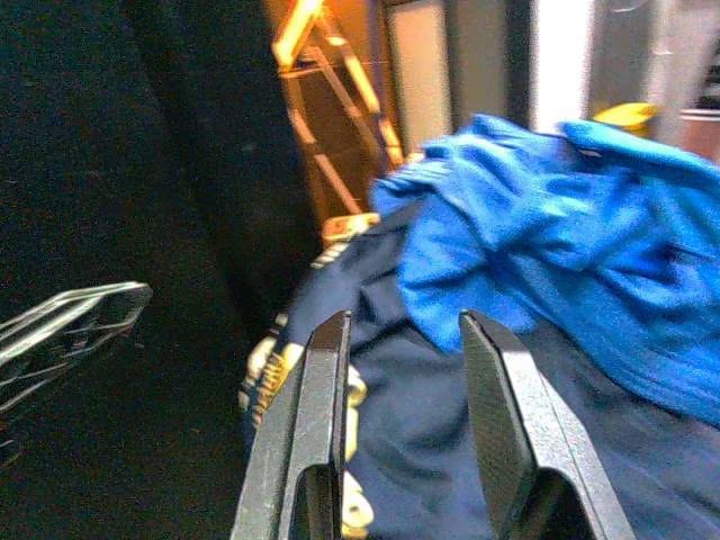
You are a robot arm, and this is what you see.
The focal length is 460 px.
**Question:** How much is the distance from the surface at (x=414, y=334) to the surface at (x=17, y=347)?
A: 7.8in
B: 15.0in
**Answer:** A

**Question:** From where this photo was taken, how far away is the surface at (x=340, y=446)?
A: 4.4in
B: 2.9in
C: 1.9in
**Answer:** B

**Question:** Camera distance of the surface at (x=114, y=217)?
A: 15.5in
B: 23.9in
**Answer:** A

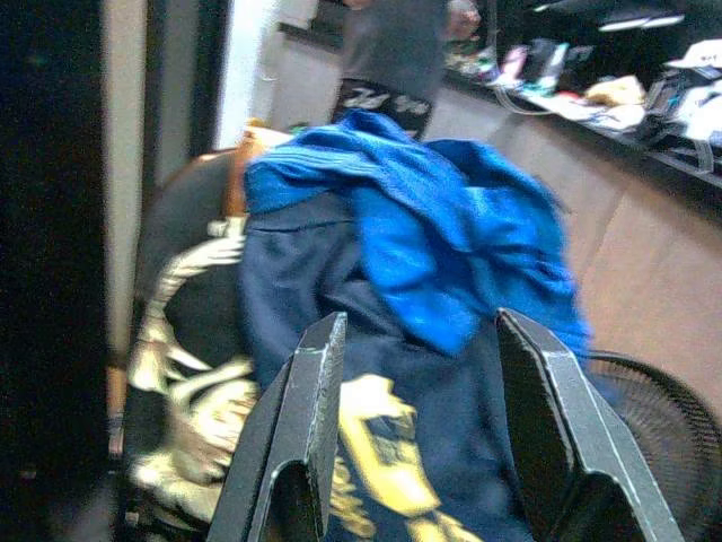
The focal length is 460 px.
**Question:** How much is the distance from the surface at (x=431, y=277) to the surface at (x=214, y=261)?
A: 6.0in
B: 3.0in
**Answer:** A

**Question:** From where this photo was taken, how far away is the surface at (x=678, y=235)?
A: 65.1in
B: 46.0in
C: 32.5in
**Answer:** C

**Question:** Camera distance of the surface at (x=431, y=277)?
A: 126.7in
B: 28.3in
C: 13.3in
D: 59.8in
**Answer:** C

